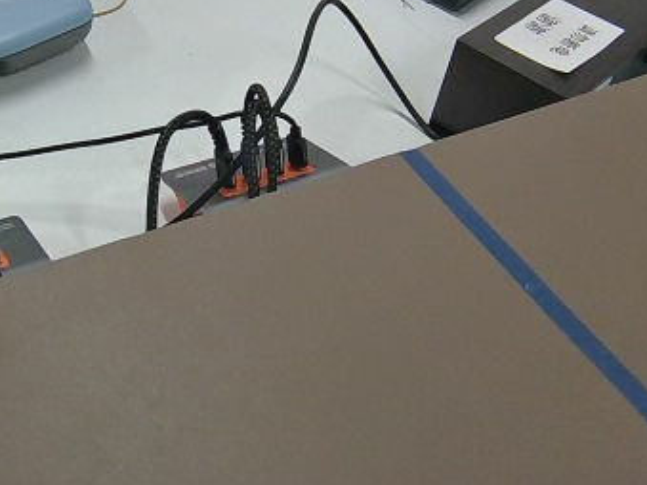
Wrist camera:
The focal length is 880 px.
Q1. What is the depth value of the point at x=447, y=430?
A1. roughly 30.1 cm

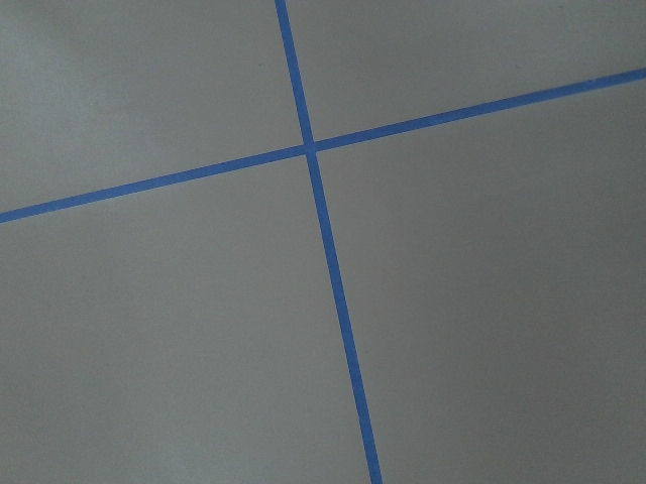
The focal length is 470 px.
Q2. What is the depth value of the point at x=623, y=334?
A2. roughly 41.1 cm

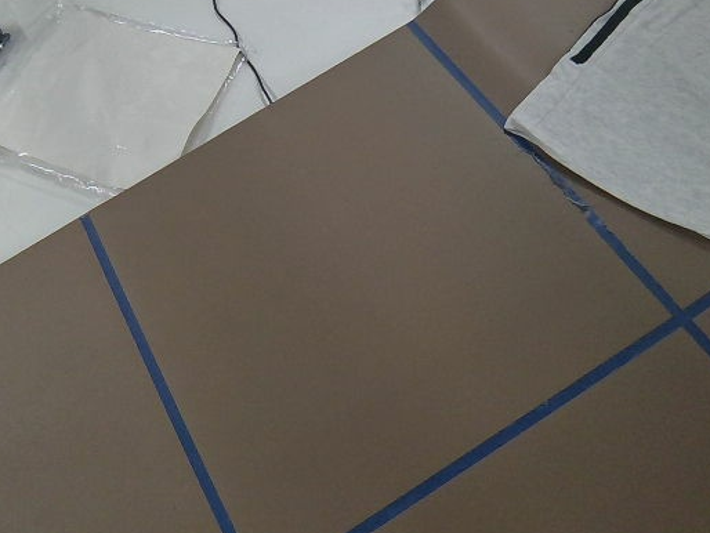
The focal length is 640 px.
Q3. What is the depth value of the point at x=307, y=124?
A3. roughly 65.8 cm

